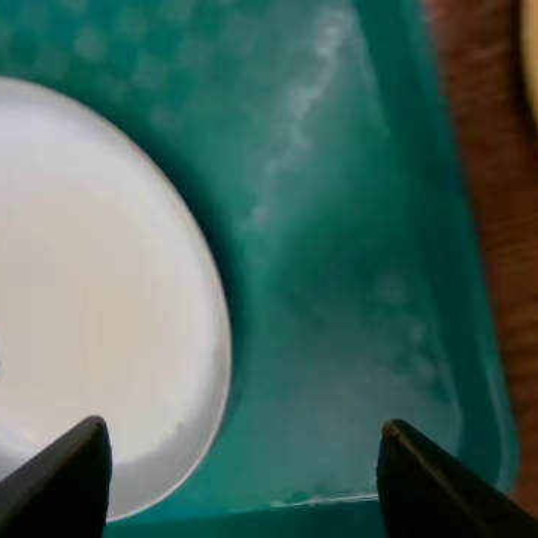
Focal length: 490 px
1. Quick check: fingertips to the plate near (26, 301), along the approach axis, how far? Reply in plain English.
Ignoring sideways offset, the plate near (26, 301) is ahead of the fingertips along the approach axis by 4.4 inches.
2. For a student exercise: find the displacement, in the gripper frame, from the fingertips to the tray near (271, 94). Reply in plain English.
I can touch the tray with my fingertips by moving 0.4 inches right, 2.2 inches up and 4.0 inches forward.
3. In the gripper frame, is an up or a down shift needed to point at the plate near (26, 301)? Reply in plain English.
To aim directly at the plate near (26, 301), the end effector must shift, in its own frame, down.
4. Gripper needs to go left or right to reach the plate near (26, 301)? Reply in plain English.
Relative to my fingers, the plate near (26, 301) is on my left.
